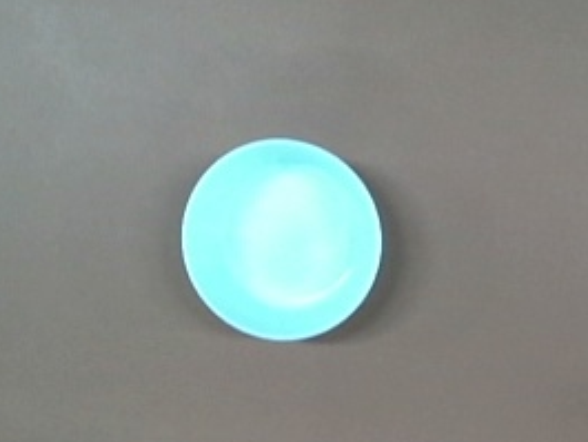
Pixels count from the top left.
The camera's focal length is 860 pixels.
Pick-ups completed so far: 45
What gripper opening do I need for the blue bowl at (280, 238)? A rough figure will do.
Maybe 12 centimetres.
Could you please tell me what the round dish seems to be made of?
It seems to be made of a smooth, hard material such as plastic or glazed ceramic, though the bright glare makes it hard to be sure.
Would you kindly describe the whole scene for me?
A single round, bright light-blue dish, like a shallow bowl or plate, sits near the middle of a plain grey-brown surface. Its centre looks almost white from glare, and there is a soft shadow around its edge. Nothing else is clearly visible.
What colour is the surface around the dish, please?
The surface is a dull grey with a slightly brownish tint.
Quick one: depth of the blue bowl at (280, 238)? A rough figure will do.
Estimated at 56 centimetres.
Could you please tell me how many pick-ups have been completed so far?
45 pick-ups.
